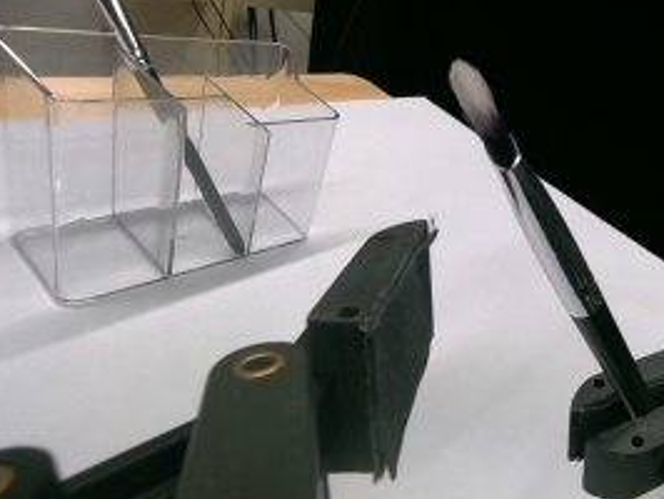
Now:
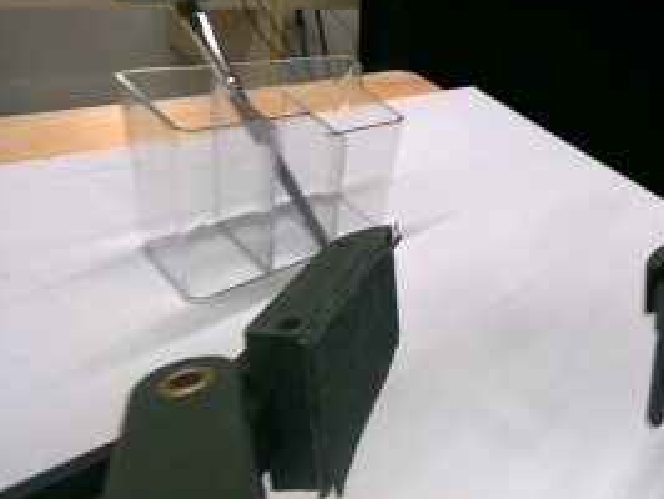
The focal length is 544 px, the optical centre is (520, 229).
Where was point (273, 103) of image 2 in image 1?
[191, 89]
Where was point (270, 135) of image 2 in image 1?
[179, 119]
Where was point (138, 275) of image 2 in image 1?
[3, 268]
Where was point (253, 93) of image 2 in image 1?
[171, 79]
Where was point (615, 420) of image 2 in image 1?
[546, 457]
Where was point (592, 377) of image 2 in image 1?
[525, 409]
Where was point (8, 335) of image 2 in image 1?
out of view
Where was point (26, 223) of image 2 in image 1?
out of view
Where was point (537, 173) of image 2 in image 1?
[483, 190]
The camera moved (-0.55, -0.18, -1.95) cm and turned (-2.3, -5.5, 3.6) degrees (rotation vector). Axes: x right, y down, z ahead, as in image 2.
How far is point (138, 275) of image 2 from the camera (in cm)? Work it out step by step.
Same point in image 1: (3, 268)
Lens distortion: small
Without the rotation = (3, 268) rotated by (2.3, 5.5, -3.6) degrees = (98, 272)
Parallax in x = 98 − 138 = -40 px
Pixels from centre = 98 − 520 = -422 px
Depth = (focal length × move right − pixels from centre × move ahead) ÷ parallax = (544 × (-0.55) − (-422) × (-1.95)) ÷ (-40) = (-299.2 − 822.9) ÷ (-40) = -1122.1 ÷ (-40) = 28.1 cm
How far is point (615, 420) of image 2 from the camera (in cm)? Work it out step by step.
Same point in image 1: (546, 457)
Lens distortion: small
Without the rotation = (546, 457) rotated by (2.3, 5.5, -3.6) degrees = (611, 430)
Parallax in y = 430 − 420 = 10 px
Pixels from centre = 430 − 229 = 201 px
Depth = (focal length × move down − pixels from centre × move ahead) ÷ parallax = (544 × (-0.18) − 201 × (-1.95)) ÷ 10 = (-97.92 − (-391.95)) ÷ 10 = 294.03 ÷ 10 = 29.4 cm
